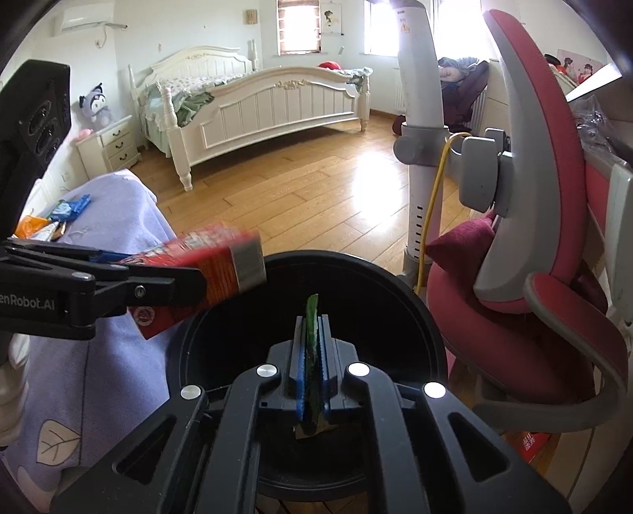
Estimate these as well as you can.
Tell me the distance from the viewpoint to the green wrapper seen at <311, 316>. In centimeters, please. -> 11.2 cm from the camera.
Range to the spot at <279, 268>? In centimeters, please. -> Looks like 30.3 cm.
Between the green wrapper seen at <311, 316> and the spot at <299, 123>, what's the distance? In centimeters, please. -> Around 201.4 cm, point to point.
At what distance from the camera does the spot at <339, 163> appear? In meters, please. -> It's roughly 1.585 m from the lens.
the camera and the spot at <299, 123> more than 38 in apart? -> Yes
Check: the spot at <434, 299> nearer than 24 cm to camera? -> No
